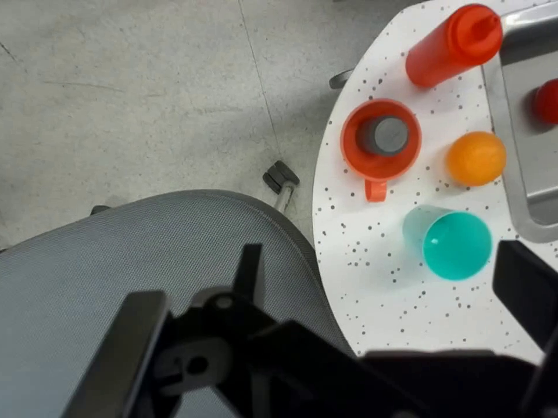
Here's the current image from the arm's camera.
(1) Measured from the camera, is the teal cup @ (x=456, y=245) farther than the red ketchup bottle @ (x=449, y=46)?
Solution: yes
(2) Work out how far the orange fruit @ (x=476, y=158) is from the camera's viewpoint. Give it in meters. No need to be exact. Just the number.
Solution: 0.30
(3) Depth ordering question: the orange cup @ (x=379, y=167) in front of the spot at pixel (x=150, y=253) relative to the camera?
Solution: yes
